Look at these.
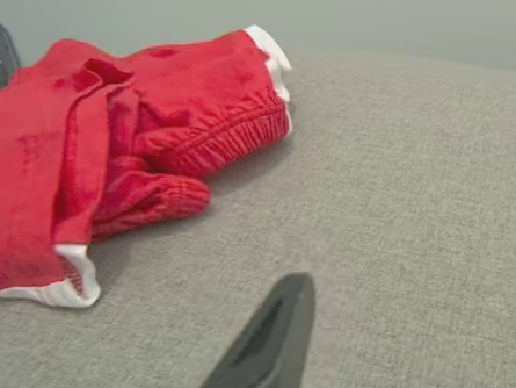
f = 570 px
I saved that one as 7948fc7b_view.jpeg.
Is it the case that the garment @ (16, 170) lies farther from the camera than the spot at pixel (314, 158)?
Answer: nope
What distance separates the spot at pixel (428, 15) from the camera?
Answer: 675 millimeters
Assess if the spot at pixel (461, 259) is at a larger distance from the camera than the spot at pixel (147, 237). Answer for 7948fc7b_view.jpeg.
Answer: nope
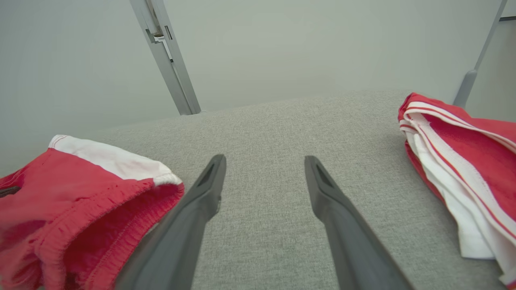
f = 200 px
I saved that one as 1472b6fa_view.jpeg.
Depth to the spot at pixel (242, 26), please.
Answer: 538 millimeters
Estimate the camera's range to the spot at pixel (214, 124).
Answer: 317 millimeters
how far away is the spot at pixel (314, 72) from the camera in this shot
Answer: 619 millimeters
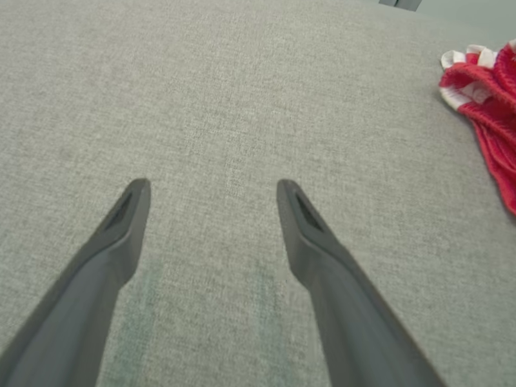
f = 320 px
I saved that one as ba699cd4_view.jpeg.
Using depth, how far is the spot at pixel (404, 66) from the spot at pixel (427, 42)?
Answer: 66 millimeters
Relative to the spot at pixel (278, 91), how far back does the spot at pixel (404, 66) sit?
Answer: 49 millimeters
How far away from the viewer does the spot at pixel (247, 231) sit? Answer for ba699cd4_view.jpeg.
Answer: 148 millimeters
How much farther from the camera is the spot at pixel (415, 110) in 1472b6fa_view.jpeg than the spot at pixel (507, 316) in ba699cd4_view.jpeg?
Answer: 26 millimeters
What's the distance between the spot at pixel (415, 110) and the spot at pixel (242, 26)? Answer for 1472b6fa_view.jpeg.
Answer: 497 millimeters
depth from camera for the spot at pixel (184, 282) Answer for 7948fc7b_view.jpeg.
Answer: 243 millimeters
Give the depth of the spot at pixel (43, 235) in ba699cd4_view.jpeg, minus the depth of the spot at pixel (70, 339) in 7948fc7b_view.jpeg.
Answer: -101 millimeters
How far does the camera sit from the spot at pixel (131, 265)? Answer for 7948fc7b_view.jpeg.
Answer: 256 millimeters
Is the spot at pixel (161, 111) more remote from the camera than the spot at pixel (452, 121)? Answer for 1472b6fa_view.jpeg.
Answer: yep
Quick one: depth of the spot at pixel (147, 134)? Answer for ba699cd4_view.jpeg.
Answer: 166 millimeters
